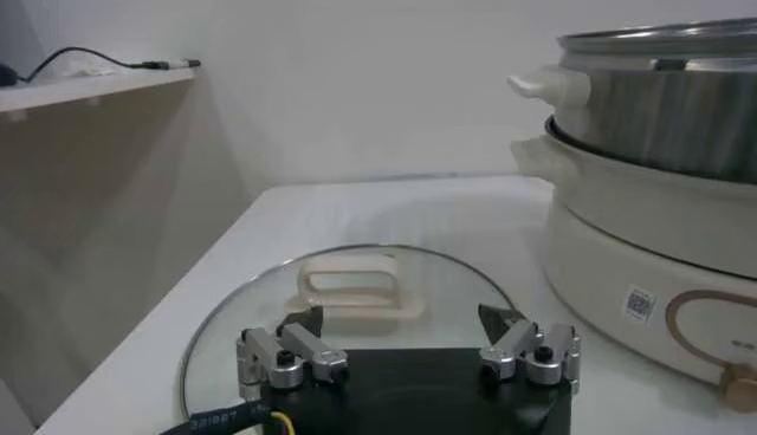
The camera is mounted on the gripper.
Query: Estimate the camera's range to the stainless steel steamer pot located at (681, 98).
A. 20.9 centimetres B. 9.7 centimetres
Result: A
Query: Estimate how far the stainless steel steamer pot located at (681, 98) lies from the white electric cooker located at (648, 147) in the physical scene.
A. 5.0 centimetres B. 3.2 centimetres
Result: B
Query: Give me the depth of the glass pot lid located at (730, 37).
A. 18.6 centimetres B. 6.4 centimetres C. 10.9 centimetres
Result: A
